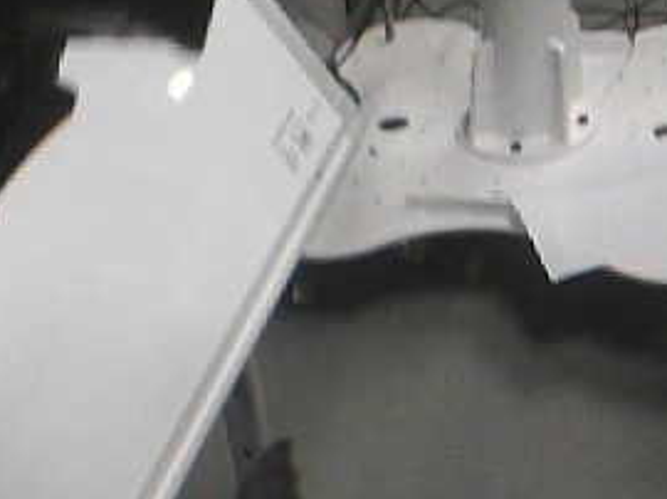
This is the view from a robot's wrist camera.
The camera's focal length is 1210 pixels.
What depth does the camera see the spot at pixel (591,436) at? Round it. About 1.61 m.
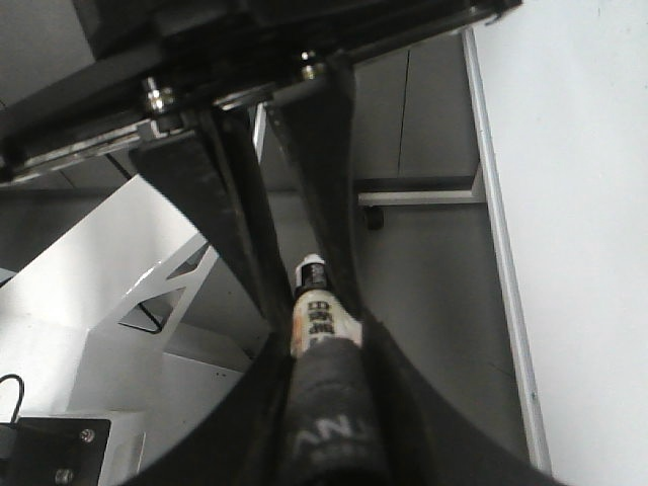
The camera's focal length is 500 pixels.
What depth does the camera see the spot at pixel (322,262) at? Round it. About 0.17 m.
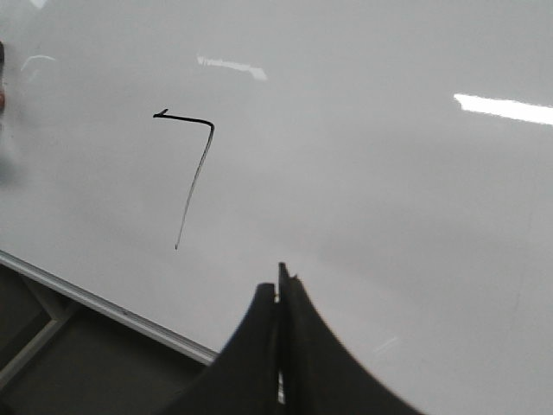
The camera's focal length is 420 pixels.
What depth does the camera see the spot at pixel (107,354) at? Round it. About 1.25 m.
